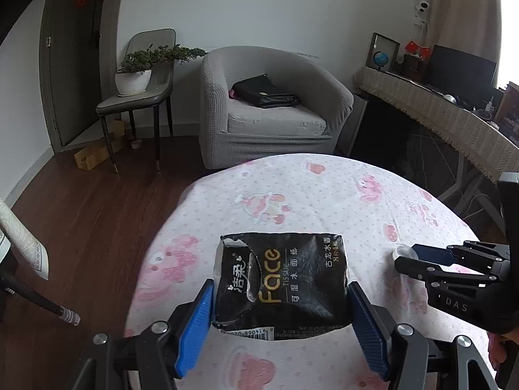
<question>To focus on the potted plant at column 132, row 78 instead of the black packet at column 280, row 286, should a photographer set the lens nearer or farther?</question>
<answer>Farther</answer>
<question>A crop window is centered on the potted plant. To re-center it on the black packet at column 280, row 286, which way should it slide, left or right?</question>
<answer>Right</answer>
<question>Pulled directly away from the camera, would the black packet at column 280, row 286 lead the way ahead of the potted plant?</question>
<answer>No</answer>
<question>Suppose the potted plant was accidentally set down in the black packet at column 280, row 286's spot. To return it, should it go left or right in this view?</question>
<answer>Left</answer>
